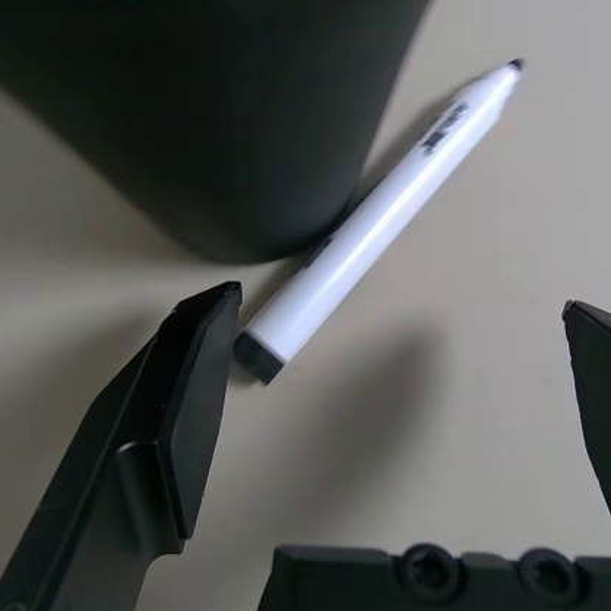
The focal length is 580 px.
### Could you tell me the width of the white black-capped marker?
Around 1.4cm.

### The white black-capped marker length?
Around 12.2cm.

### Find the depth of the white black-capped marker.
Around 15.7cm.

